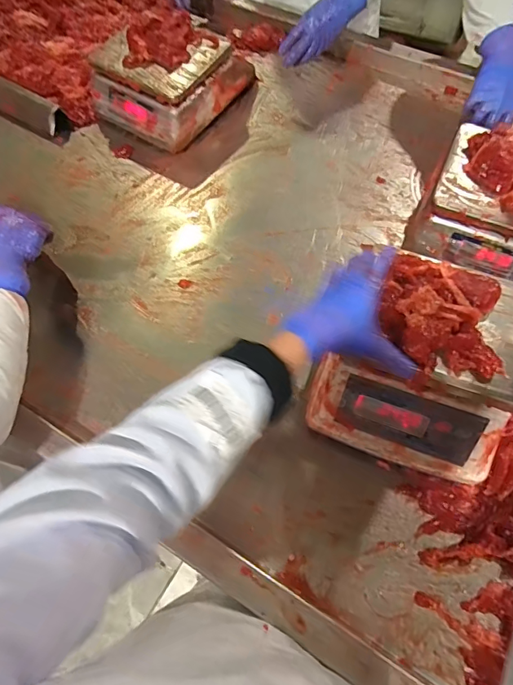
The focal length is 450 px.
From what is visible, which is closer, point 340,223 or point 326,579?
point 326,579

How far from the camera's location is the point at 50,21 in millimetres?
996

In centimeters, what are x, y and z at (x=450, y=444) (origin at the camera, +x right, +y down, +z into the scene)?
(23.1, 12.1, 53.1)

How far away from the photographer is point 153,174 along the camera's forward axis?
2.827ft

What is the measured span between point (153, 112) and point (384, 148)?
17.51 inches

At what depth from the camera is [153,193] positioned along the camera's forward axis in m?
0.83

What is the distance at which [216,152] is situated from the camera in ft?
2.91

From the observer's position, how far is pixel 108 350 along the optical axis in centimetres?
68.8

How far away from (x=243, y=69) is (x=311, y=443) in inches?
29.61

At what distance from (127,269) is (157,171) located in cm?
23.8

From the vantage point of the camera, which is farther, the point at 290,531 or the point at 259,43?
the point at 259,43

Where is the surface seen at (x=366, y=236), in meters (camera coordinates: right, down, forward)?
(0.194, -0.187, 0.785)

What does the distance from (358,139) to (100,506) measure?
2.737 ft

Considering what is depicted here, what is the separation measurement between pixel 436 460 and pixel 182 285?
458 millimetres

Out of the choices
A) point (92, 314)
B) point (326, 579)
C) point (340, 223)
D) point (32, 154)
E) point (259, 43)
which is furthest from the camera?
point (259, 43)

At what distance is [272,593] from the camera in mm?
490

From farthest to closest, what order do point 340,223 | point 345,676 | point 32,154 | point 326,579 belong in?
point 32,154, point 340,223, point 326,579, point 345,676

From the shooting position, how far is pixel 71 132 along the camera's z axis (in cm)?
91.0

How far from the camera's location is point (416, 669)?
19.14 inches

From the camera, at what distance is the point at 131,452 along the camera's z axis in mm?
315

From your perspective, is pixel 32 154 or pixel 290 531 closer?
pixel 290 531

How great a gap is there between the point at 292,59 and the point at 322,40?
0.206 ft

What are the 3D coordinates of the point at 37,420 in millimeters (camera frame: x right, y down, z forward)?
(-290, 103, 589)
